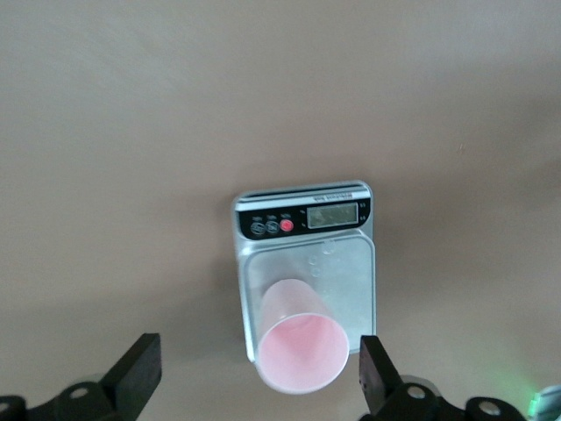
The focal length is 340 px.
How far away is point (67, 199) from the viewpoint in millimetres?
314

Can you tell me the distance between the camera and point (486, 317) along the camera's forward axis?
18.37 inches

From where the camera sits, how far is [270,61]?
0.32 m

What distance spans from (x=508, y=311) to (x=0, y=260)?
610 millimetres

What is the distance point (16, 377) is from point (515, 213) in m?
0.60

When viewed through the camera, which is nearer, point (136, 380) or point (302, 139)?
point (136, 380)

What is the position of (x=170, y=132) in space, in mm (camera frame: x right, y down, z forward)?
(-105, -77, 316)

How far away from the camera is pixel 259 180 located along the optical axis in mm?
347

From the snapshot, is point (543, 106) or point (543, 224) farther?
point (543, 224)

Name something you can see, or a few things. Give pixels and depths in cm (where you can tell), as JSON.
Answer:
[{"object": "pink cup", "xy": [302, 346]}, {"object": "small silver kitchen scale", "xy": [341, 263], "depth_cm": 35.3}]

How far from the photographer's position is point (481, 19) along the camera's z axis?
1.133 feet

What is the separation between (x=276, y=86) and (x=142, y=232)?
7.65 inches

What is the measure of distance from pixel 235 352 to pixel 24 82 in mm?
337

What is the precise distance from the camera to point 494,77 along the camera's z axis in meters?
0.37

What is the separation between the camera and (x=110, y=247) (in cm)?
33.4

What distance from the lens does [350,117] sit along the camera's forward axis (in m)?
0.35

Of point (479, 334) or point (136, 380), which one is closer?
point (136, 380)

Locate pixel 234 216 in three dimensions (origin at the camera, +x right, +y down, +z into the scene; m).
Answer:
(-0.048, 0.002, 0.334)
